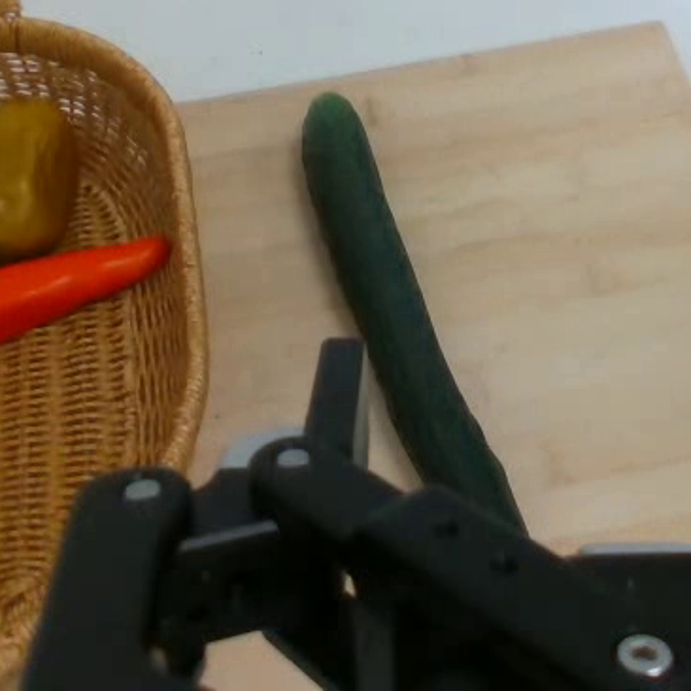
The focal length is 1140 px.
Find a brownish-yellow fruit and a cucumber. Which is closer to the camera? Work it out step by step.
Brownish-yellow fruit: at (16, 167), depth ≈ 58.2 cm
Cucumber: at (438, 431), depth ≈ 51.0 cm
Depths: 51.0 < 58.2
Answer: cucumber
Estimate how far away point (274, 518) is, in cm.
13.2
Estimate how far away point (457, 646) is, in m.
0.108
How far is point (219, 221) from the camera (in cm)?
62.8
